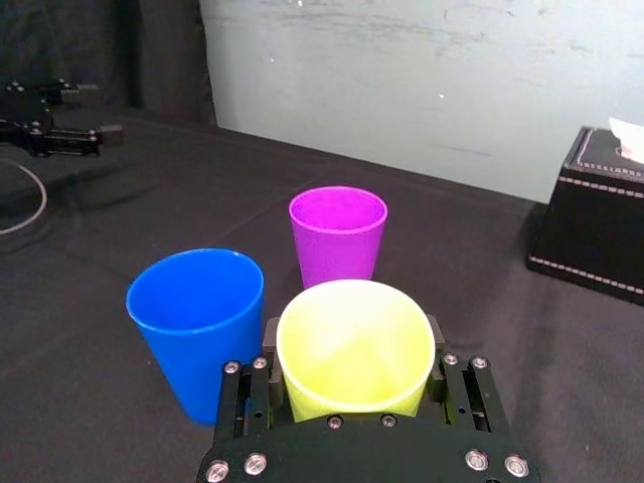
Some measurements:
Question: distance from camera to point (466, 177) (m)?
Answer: 0.75

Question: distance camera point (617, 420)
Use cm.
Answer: 22

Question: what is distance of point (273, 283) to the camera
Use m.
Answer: 0.32

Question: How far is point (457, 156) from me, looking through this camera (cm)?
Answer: 74

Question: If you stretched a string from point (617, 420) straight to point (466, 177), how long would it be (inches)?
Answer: 23

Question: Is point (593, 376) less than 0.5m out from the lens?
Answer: Yes

